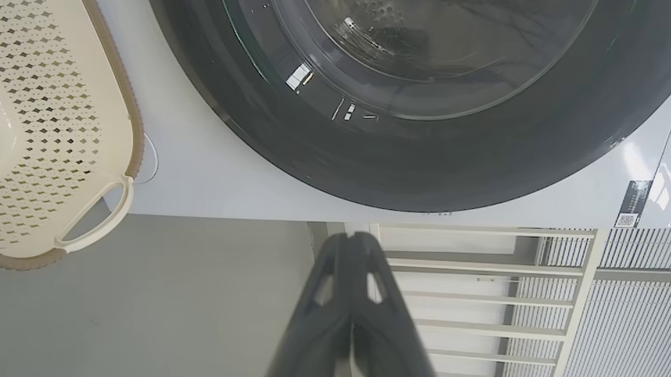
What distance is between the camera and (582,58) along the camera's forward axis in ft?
1.121

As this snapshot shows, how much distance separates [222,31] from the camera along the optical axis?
0.371 meters

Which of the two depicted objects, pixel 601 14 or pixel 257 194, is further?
pixel 257 194

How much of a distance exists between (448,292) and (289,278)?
29.58 inches

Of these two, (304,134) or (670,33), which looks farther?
(304,134)

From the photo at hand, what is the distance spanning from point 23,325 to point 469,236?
134.0cm

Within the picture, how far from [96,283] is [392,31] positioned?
495mm

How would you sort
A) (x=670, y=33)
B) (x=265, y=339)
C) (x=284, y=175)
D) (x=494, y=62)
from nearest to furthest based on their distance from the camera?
(x=670, y=33), (x=494, y=62), (x=284, y=175), (x=265, y=339)

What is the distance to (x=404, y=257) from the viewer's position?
67.33 inches

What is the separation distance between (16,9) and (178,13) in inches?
6.52

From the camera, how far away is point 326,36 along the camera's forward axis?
1.350 ft

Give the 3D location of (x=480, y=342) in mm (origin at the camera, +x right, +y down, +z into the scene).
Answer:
(622, 665, 1864)

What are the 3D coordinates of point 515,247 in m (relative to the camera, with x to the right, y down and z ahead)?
(0.655, 0.221, 1.565)

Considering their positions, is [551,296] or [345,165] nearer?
[345,165]

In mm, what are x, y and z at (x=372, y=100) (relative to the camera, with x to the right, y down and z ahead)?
(37, -85, 425)

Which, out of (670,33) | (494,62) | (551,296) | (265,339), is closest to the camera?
(670,33)

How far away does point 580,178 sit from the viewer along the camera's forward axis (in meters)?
0.419

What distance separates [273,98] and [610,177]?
0.335m

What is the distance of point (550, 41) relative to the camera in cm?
35.3

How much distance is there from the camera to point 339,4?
0.404 m

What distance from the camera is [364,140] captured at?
0.414 metres

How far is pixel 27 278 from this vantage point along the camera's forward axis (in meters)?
0.498

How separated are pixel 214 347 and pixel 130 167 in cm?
56.2
